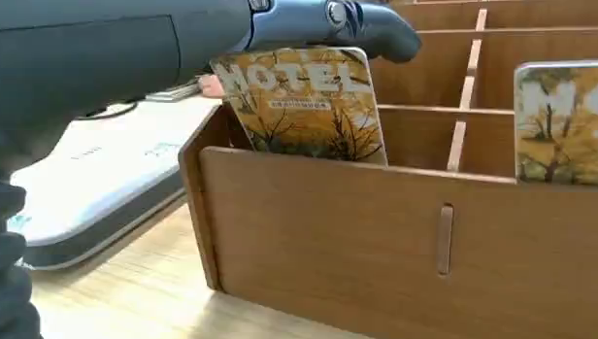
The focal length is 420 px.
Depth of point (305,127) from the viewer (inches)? 6.1 inches
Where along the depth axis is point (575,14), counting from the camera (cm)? 17.7 centimetres
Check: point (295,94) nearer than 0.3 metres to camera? yes
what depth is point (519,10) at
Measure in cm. 18.5 centimetres
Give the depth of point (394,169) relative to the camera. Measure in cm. 13.5 centimetres
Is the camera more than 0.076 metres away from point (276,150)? yes
